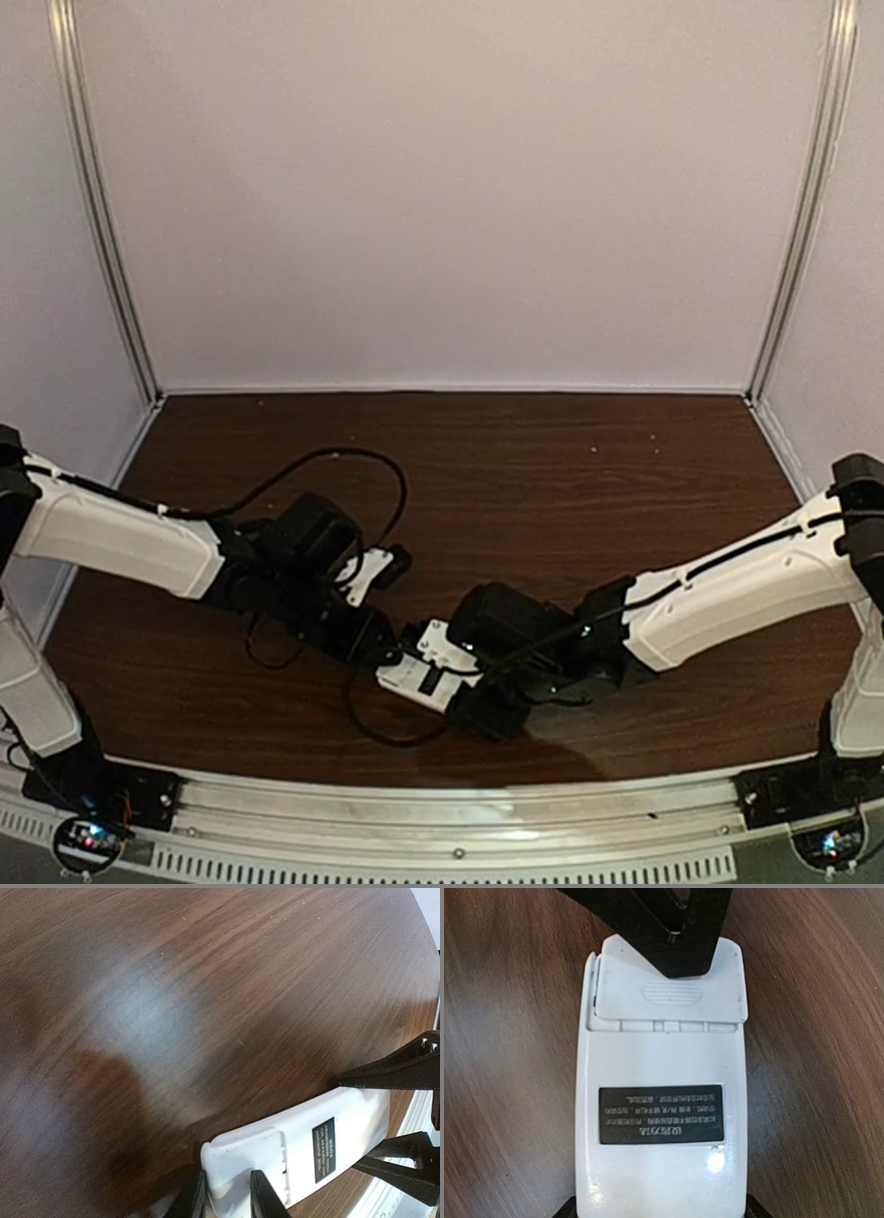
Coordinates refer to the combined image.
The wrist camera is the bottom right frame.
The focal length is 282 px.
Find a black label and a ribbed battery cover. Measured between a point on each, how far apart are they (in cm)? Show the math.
Black label: pixel (662, 1112), depth: about 8.1 cm
Ribbed battery cover: pixel (668, 993), depth: about 8.7 cm
Difference across the image: about 3.7 cm
Depth difference = 8.7 - 8.1 = 0.6 cm
Straight-line distance = sqrt(difference across the image^2 + depth difference^2) = sqrt(3.7^2 + 0.6^2) = 3.7 cm
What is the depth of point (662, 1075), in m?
0.08
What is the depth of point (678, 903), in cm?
9.0
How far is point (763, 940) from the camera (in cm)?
11.1
